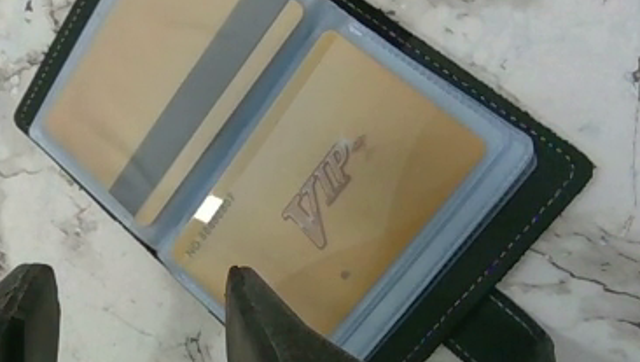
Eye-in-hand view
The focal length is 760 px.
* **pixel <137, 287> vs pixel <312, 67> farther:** pixel <137, 287>
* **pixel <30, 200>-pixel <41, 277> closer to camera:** pixel <41, 277>
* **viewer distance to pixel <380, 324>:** 21.8 cm
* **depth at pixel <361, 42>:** 21.4 cm
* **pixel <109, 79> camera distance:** 24.0 cm
